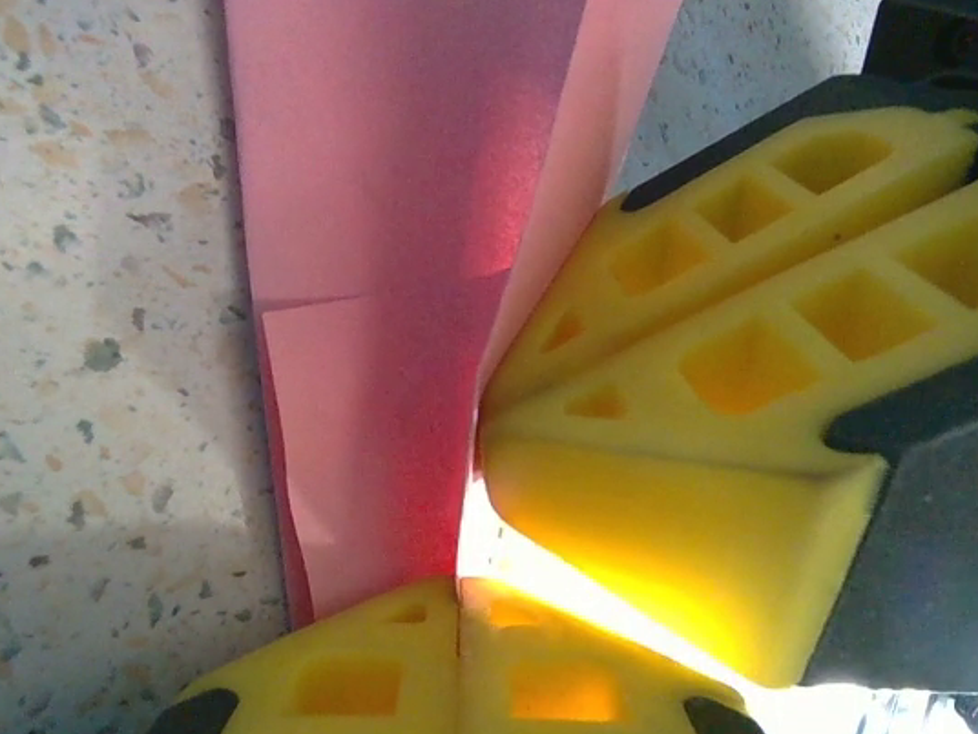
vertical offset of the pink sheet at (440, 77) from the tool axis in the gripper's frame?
6.3 cm up
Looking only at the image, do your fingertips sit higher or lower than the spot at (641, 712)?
higher
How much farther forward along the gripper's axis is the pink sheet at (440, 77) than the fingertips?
3.6 cm
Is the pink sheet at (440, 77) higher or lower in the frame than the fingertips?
higher
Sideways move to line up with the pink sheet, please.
0.3 cm left
